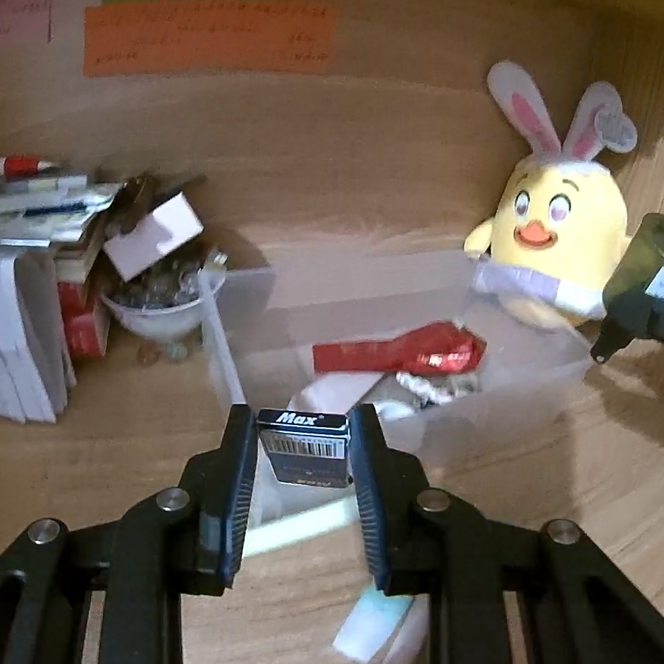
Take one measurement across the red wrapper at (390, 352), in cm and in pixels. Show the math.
Actual size ≈ 13.5 cm
Opposite edges: (314, 359), (486, 344)
Apparent size = √((486 − 314)² + (359 − 344)²) = 173 px
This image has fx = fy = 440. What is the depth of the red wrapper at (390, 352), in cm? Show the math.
Depth = focal length × actual size / apparent size = 440 × 13.5 / 173 = 34.3 cm
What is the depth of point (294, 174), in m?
0.387
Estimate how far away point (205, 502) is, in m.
0.075
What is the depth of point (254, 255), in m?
0.421
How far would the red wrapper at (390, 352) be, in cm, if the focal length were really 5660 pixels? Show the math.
Depth = focal length × actual size / apparent size = 5660 × 13.5 / 173 = 441.7 cm
